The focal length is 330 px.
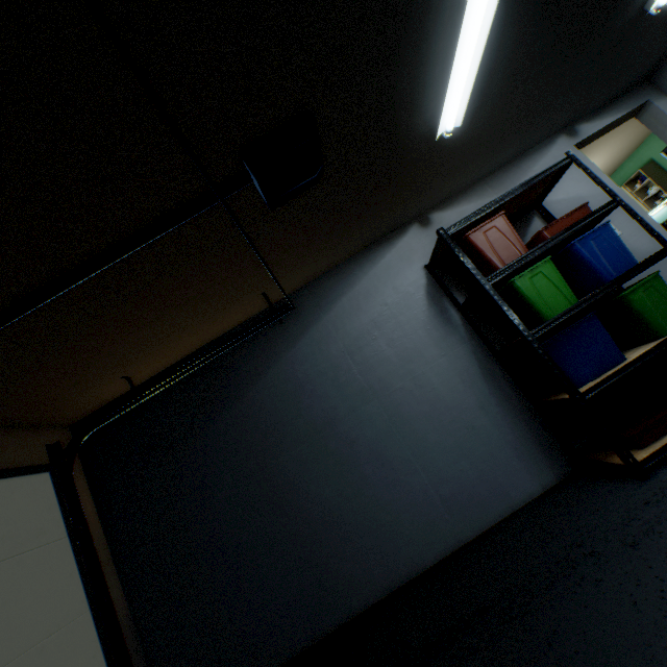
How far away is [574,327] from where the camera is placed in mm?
2262

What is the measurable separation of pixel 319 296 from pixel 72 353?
1.90m

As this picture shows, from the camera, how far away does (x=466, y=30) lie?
1644 mm

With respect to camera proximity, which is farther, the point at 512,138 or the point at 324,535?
the point at 512,138

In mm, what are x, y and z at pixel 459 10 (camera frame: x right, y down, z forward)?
(601, -1544, 1597)

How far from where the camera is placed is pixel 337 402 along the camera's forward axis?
112 inches

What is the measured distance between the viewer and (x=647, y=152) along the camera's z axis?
233 inches

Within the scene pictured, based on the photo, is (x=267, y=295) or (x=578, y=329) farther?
(x=267, y=295)

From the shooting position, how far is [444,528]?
2512 mm

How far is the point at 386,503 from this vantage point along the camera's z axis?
2598mm

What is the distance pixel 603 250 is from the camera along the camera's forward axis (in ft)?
7.68

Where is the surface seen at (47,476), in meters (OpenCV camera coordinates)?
(-2.20, 1.10, 2.56)

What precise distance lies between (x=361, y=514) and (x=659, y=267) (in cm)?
324

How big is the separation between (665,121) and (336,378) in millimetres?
4062

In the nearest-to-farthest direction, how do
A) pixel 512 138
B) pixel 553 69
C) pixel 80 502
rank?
pixel 553 69, pixel 80 502, pixel 512 138

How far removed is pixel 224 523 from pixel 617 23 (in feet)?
15.4

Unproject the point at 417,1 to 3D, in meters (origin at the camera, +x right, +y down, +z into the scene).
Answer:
(0.37, -1.45, 1.45)

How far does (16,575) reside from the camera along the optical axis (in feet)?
6.68

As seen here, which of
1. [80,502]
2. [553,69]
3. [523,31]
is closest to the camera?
[523,31]

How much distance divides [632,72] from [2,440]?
6083 millimetres

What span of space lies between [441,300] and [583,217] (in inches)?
45.1

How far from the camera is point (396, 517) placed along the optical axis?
2.57 m

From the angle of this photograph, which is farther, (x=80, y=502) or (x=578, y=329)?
(x=80, y=502)
